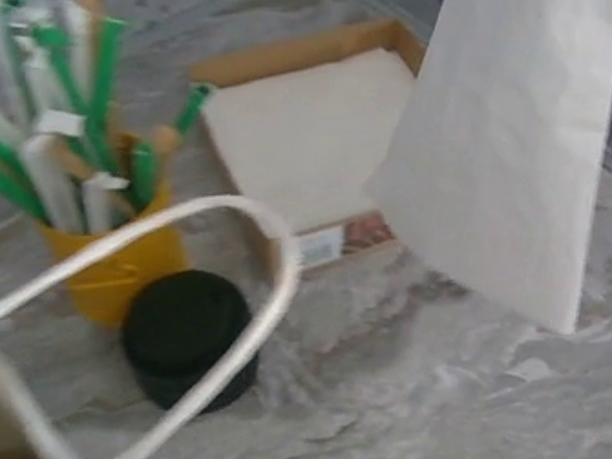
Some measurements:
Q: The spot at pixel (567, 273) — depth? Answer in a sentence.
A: From where the picture was taken, the spot at pixel (567, 273) is about 27.2 cm away.
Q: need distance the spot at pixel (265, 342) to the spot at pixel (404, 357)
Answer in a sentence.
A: Between the spot at pixel (265, 342) and the spot at pixel (404, 357), the distance is 10.7 cm.
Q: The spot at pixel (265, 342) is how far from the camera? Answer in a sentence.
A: From the viewpoint of this photo, the spot at pixel (265, 342) is 55.7 cm away.
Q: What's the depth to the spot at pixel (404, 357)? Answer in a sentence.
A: Looking through the camera, the spot at pixel (404, 357) is about 54.7 cm away.
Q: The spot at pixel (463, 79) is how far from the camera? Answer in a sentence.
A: From where the picture was taken, the spot at pixel (463, 79) is about 29.5 cm away.
